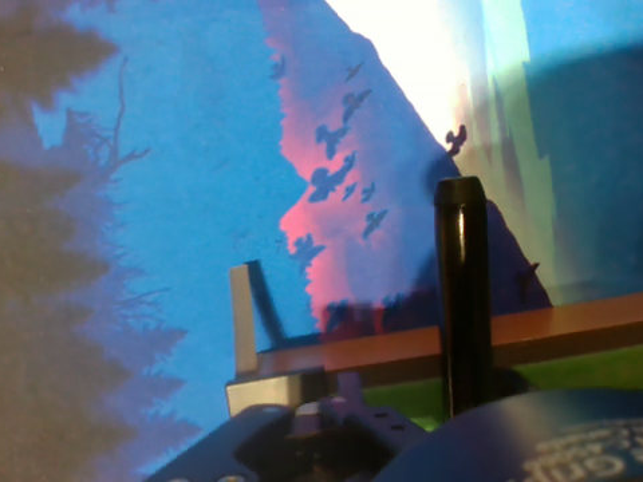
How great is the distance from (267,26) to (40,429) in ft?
0.759

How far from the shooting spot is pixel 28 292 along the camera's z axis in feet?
0.995

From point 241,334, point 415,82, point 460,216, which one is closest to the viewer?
point 460,216

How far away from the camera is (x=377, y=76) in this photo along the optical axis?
309 mm

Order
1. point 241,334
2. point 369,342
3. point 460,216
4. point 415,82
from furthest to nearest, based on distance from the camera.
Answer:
1. point 415,82
2. point 369,342
3. point 241,334
4. point 460,216

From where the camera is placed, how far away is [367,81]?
0.309 m

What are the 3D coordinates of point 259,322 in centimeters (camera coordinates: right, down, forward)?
(-3.2, 4.1, 30.7)

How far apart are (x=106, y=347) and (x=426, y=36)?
0.226m

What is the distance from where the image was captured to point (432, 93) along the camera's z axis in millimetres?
310

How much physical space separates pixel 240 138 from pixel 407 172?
0.087 m

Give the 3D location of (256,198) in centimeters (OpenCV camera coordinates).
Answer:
(-3.3, -2.1, 30.7)

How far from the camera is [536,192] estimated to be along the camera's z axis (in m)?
0.311

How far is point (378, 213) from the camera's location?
0.308 metres

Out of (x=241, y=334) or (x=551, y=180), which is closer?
(x=241, y=334)

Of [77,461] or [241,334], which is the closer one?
[241,334]

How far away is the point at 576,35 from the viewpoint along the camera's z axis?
0.313m

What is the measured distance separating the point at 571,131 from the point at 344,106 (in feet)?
0.384

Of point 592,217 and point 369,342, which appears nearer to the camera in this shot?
point 369,342

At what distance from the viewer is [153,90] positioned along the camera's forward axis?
12.05 inches

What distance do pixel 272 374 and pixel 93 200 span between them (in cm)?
13.8

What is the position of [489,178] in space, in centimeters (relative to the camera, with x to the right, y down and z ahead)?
(8.6, -3.2, 31.0)

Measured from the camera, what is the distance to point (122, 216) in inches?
12.01

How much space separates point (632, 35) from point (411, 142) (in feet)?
0.417
